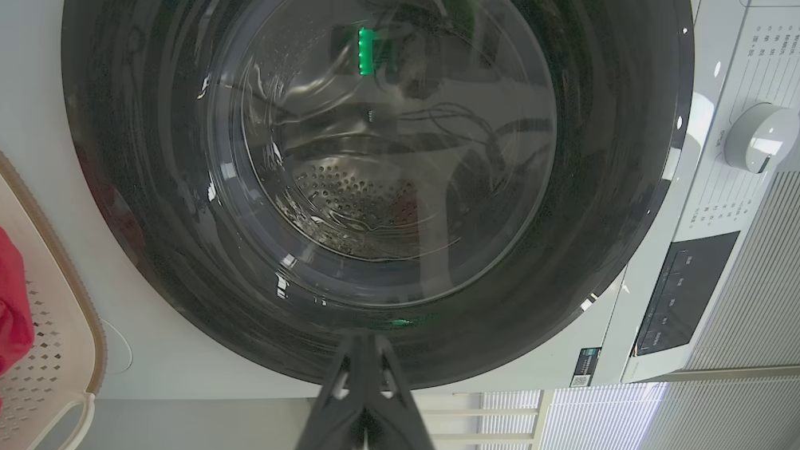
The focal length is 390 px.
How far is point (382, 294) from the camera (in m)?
0.426
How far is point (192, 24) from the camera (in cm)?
28.0
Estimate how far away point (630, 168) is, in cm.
30.0
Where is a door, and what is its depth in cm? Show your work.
Position in the image: (128, 200)
Opposite edges: (92, 194), (664, 194)
Size in the image = 664 - 92 = 572 px
True size: about 48.3 cm
Distance = focal length * true size / size in the image = 390 * 48.3 / 572 = 32.9 cm
